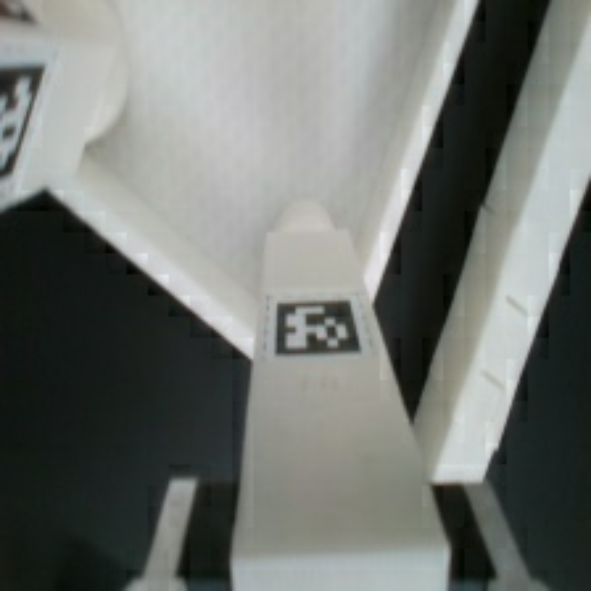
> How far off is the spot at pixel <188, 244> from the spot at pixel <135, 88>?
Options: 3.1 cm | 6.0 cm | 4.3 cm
4.3 cm
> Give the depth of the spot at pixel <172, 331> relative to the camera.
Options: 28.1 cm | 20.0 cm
20.0 cm
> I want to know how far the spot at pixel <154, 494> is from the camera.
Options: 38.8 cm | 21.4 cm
21.4 cm
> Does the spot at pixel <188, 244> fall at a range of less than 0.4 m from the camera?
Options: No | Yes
Yes
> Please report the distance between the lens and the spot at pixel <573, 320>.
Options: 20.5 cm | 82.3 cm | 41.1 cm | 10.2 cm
20.5 cm
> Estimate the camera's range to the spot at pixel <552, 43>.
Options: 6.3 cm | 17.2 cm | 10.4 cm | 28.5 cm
17.2 cm
